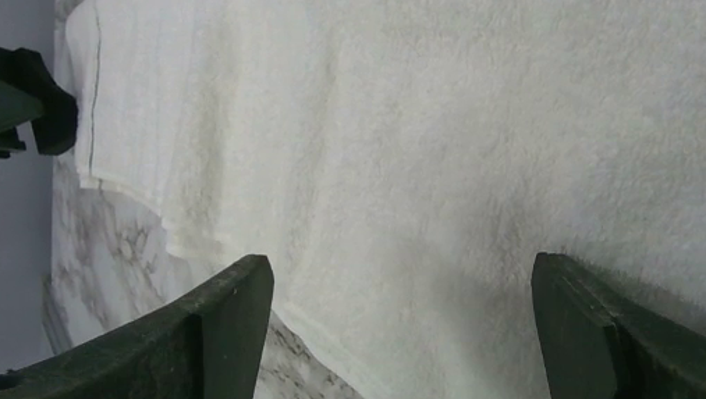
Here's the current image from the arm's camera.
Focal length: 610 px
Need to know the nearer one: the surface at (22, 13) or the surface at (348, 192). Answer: The surface at (348, 192).
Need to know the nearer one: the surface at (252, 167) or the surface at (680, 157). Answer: The surface at (680, 157).
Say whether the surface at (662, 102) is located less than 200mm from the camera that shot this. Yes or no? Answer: Yes.
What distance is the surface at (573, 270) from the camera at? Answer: 123mm.
